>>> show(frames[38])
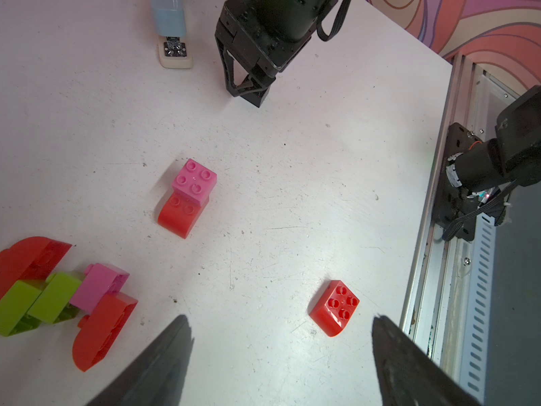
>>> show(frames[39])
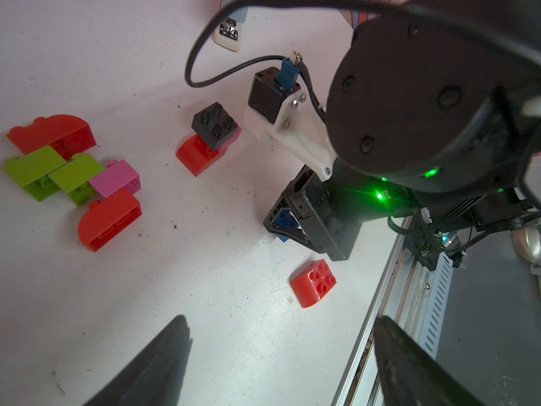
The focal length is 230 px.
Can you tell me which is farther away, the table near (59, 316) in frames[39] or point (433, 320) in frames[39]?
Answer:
point (433, 320) in frames[39]
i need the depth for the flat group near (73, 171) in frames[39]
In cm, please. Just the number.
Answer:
18.5
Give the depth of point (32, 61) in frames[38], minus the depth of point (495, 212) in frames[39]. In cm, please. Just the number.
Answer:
-5.9
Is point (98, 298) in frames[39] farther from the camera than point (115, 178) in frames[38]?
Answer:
no
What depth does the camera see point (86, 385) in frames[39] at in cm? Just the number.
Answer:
17.5
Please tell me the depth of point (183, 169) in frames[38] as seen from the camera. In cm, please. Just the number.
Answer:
22.3
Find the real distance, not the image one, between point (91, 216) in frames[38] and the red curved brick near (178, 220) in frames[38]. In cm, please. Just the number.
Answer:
8.4
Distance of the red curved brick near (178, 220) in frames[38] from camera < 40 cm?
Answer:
yes
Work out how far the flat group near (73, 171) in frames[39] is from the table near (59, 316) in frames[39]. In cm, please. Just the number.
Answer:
10.5
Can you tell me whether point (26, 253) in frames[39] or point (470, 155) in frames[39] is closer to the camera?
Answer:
point (470, 155) in frames[39]
